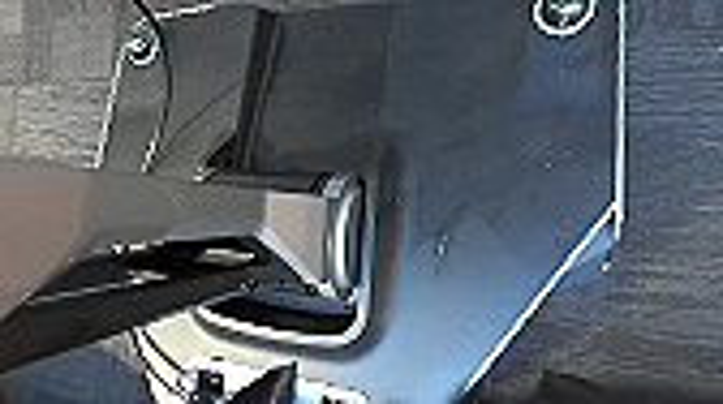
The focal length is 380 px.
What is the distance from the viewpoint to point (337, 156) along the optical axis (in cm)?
46.4

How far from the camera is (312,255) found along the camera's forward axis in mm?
309

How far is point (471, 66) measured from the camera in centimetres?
40.6

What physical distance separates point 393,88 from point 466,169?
4.98 inches

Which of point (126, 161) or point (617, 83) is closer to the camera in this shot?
point (617, 83)

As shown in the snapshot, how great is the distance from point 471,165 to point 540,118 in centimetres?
8.2

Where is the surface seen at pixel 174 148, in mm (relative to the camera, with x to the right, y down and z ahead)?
(-240, -78, 509)

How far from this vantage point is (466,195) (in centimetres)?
38.8

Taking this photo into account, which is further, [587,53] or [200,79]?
[200,79]

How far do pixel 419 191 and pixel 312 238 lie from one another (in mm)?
147

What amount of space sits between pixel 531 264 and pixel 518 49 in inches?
8.80

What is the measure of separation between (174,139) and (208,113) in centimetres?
6.2

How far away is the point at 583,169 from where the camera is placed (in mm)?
362

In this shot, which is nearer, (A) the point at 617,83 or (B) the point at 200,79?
(A) the point at 617,83

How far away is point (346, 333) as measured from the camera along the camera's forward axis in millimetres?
385

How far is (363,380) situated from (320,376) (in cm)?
4.7

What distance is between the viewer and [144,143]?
526mm

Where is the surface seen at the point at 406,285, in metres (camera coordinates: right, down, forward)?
(0.058, 0.084, 0.390)

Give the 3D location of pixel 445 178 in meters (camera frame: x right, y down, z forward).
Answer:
(0.099, -0.029, 0.396)

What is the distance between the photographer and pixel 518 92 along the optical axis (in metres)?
0.388

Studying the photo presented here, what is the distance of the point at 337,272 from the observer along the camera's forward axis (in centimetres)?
33.8
